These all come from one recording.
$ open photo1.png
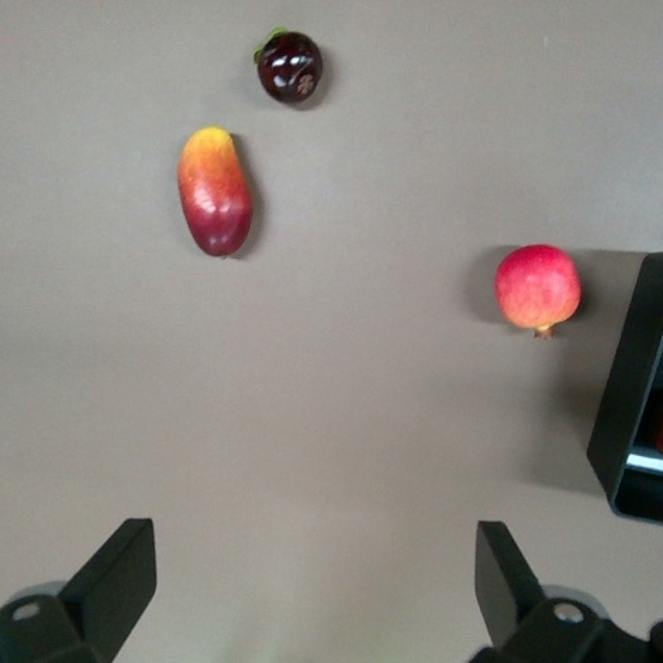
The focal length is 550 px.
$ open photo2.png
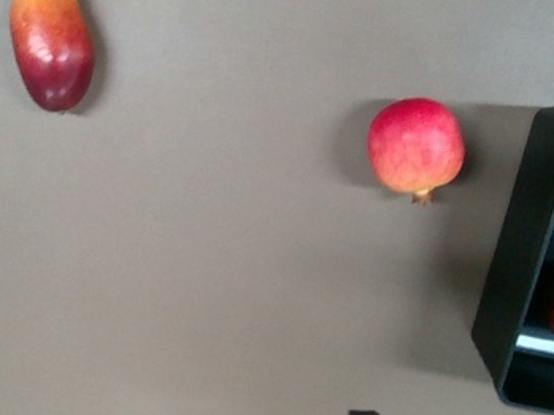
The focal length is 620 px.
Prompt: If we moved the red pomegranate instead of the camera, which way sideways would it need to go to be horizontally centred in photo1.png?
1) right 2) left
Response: 2

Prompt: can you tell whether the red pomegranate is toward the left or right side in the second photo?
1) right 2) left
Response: 1

